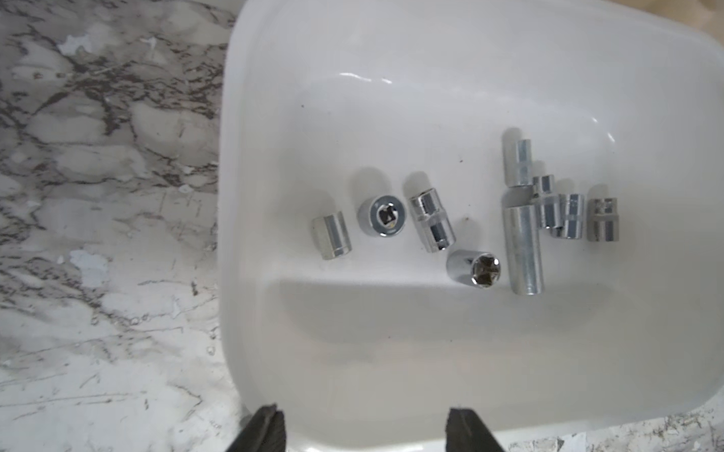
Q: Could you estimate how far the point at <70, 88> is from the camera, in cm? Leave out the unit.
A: 14.8
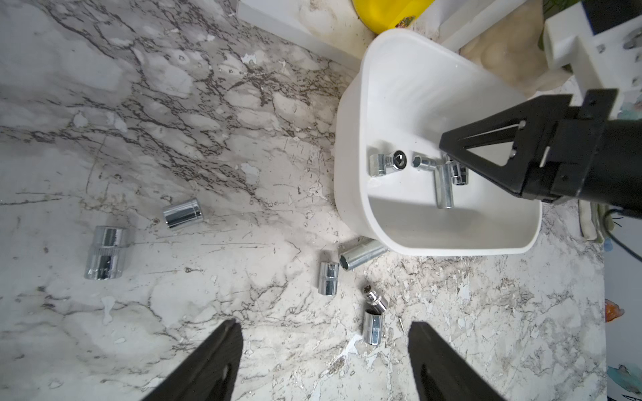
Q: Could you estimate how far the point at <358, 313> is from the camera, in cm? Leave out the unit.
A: 22.2
